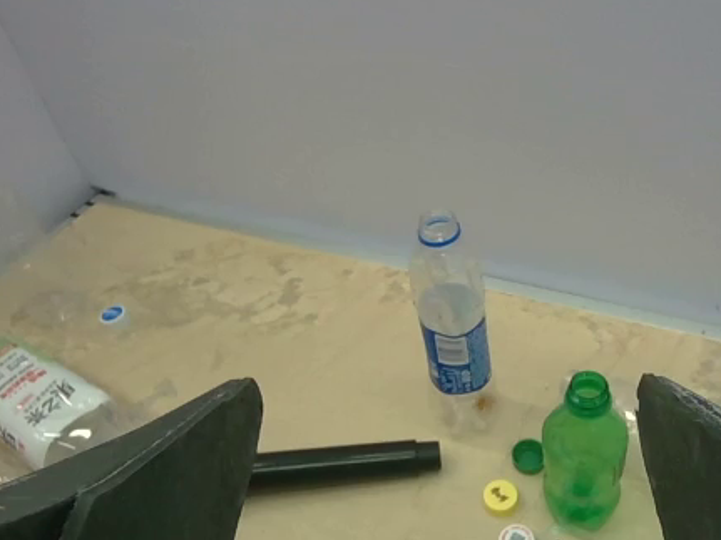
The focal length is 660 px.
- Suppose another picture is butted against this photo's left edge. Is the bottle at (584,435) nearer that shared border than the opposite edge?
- No.
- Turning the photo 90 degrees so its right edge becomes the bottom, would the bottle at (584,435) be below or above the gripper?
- Below.
